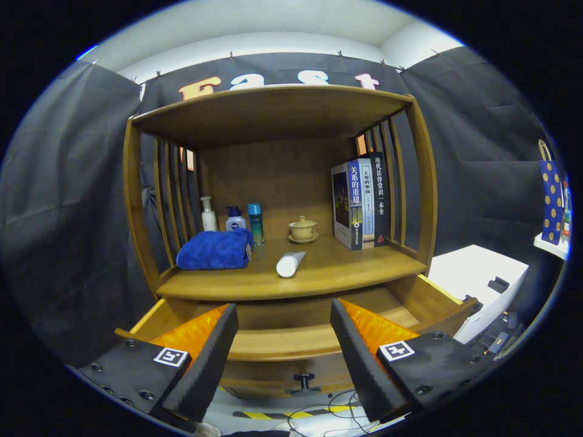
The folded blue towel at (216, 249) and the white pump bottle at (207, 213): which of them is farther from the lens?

The white pump bottle is the more distant one.

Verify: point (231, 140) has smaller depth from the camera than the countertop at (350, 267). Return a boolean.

False

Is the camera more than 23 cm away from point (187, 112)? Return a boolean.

True

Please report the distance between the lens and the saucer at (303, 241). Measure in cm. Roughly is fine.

The saucer at (303, 241) sits about 63 cm away.

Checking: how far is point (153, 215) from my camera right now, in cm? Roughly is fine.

Maybe 105 cm.

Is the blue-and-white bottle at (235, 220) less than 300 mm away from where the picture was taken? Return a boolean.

False

